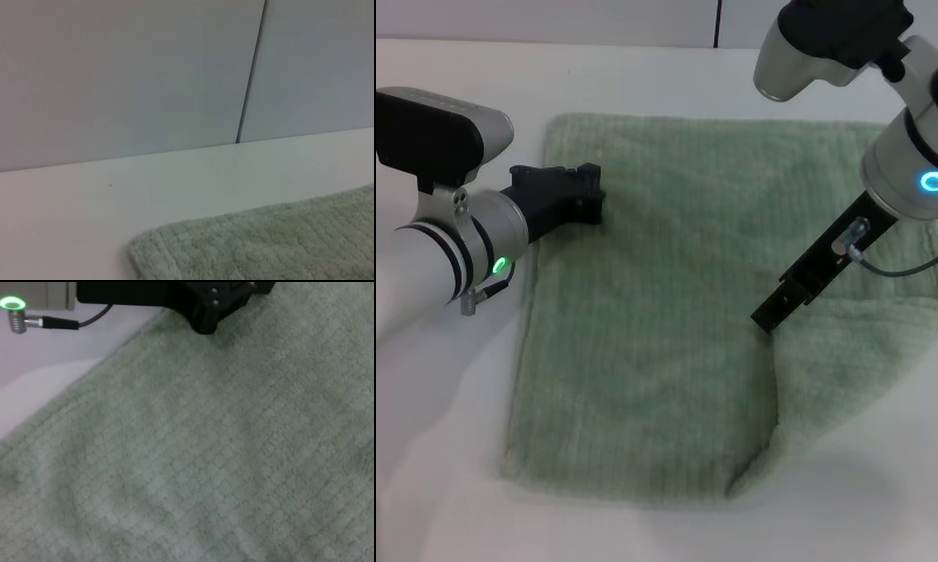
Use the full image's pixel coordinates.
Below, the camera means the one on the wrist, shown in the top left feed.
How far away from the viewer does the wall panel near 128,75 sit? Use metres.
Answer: The wall panel near 128,75 sits about 0.296 metres away.
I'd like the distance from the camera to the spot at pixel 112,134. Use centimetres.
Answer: About 31.5 centimetres.
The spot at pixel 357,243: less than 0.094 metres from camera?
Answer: nope
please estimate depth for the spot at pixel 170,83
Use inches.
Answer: It's roughly 12.3 inches from the lens.
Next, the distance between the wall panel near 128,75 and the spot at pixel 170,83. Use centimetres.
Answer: roughly 3.8 centimetres
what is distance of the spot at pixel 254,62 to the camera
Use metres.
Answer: It's about 0.337 metres away.
